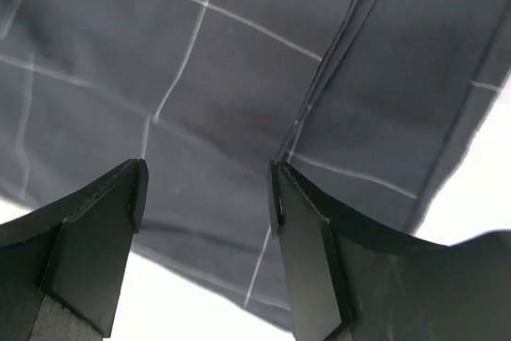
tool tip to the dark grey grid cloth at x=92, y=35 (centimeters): 11.3
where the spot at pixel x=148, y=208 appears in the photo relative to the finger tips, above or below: below
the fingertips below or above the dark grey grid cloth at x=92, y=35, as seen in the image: below
